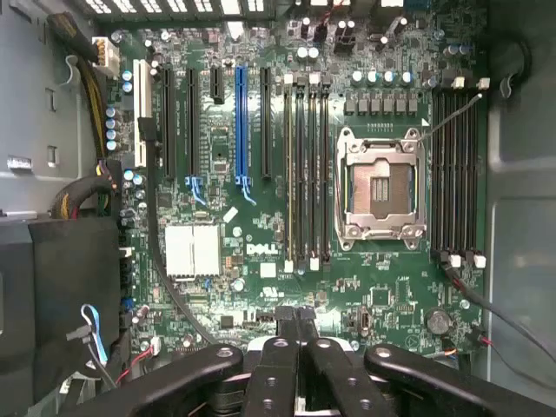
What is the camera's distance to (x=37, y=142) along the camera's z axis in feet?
0.71

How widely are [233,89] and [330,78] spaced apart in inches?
3.20

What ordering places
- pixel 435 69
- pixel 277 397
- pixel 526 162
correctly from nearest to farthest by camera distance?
pixel 277 397
pixel 526 162
pixel 435 69

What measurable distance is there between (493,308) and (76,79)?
1.173 feet

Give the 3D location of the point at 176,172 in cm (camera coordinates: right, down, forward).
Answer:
(-8.5, -3.4, 29.1)

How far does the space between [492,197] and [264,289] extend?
0.21m

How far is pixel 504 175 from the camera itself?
0.887ft

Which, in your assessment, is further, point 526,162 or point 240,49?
point 240,49

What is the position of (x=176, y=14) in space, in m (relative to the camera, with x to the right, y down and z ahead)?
(-0.082, -0.161, 0.275)

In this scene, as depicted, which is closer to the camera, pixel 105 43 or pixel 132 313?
pixel 105 43

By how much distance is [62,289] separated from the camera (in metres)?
0.20

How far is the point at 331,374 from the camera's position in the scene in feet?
0.29

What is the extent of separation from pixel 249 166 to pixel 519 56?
221mm

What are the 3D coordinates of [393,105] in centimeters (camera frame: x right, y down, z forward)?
(9.8, -9.0, 28.6)

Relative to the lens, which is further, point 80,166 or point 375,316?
point 375,316

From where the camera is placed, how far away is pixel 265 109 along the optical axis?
0.28 m

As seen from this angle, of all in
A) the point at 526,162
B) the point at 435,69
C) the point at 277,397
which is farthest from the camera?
the point at 435,69

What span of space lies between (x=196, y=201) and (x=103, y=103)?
111 mm

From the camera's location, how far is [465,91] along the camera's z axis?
10.85 inches

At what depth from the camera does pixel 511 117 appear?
10.47 inches

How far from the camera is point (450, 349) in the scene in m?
0.29

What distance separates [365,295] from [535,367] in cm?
12.5

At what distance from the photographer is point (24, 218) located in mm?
201
